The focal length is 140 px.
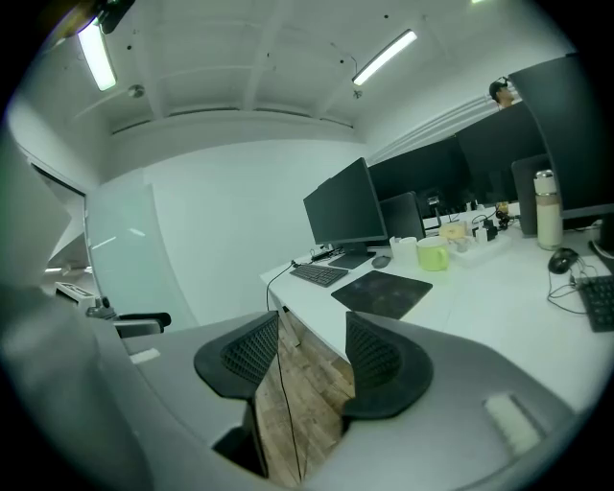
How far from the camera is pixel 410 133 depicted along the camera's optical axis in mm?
2102

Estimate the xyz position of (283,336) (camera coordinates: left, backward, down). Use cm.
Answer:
(26.5, -134.1, 99.0)

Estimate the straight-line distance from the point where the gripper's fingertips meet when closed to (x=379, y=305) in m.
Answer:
0.310

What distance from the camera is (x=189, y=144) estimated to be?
1.494 metres

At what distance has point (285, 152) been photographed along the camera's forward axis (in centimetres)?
218.6

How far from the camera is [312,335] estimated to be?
48.96 inches

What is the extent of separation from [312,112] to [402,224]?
3640 mm

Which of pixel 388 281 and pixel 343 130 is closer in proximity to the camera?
pixel 388 281

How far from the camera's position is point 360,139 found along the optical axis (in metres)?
3.252

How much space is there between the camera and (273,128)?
7.149 ft

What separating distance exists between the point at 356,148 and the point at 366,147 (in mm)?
369

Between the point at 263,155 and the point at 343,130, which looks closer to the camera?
the point at 263,155

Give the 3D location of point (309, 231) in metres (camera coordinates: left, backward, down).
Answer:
(-0.008, -2.165, -0.152)

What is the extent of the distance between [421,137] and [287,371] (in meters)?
3.947

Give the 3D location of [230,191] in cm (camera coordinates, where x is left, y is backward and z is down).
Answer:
(103.3, -171.9, -66.7)

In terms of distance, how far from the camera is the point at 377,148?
2.936 m

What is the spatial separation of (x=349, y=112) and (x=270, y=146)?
2585 mm

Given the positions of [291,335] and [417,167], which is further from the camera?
[291,335]

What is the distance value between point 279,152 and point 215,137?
1.051 metres

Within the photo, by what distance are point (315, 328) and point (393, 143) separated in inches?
142.30

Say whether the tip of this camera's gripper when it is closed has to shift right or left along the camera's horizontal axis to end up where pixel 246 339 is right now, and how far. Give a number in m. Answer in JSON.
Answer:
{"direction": "left", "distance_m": 0.027}

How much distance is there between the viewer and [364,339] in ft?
0.284

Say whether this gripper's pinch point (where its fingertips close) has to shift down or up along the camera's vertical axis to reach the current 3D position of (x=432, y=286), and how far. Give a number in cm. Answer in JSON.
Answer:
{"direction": "down", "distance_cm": 6.4}

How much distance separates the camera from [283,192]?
2.061 metres

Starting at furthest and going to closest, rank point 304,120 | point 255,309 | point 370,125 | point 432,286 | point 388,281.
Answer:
point 370,125 → point 304,120 → point 255,309 → point 388,281 → point 432,286

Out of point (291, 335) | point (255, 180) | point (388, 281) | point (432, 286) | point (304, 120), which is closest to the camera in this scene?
point (432, 286)

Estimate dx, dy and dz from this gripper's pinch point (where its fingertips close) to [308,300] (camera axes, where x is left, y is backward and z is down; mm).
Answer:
(-5, -390, 159)
